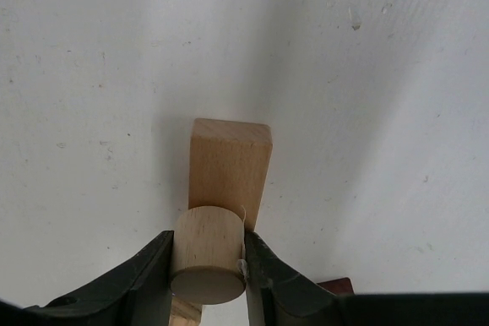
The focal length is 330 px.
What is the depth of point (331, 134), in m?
0.128
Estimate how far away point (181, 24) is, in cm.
10.5
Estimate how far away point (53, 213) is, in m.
0.166
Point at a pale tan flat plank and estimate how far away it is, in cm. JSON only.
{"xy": [230, 160], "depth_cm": 12.3}
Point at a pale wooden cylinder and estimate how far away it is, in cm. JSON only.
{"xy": [207, 278], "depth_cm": 12.2}
